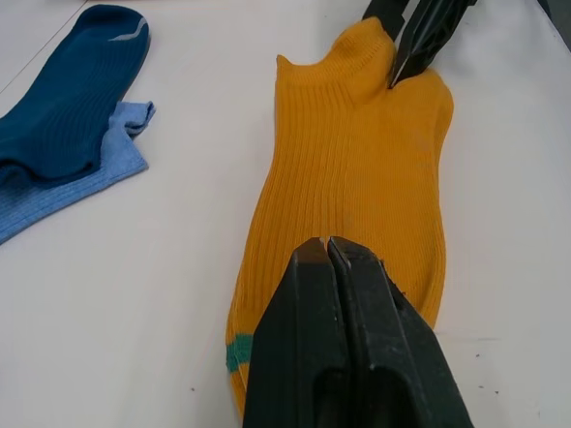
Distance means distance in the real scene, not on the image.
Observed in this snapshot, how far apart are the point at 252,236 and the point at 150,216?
59 mm

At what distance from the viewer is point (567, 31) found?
0.244 m

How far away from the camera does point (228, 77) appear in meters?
0.254

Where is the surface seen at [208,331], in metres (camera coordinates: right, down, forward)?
(-0.029, 0.044, 0.146)

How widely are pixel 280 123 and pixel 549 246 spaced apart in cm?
13.4

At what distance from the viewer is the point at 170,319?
151 mm

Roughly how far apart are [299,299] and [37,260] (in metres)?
0.164

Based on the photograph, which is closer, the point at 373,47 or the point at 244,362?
the point at 244,362

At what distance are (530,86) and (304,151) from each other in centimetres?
13.8

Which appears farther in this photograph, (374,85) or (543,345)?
(374,85)

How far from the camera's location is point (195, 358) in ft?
0.460

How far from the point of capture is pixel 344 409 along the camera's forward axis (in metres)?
0.059

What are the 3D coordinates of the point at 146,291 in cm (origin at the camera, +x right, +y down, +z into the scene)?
(-5.8, 3.2, 16.0)

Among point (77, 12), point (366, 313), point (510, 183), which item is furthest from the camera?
point (77, 12)

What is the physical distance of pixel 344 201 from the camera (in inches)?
6.44

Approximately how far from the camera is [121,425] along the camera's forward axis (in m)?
0.130

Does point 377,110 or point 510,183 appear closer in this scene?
point 510,183

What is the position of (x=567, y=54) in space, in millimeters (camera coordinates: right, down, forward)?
(171, -97, 226)

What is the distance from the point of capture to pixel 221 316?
5.86 inches

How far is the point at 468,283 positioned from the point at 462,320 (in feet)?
0.051

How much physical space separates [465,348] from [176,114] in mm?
198

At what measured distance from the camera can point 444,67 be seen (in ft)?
0.759

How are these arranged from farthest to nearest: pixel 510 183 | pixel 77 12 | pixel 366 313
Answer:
pixel 77 12 > pixel 510 183 > pixel 366 313
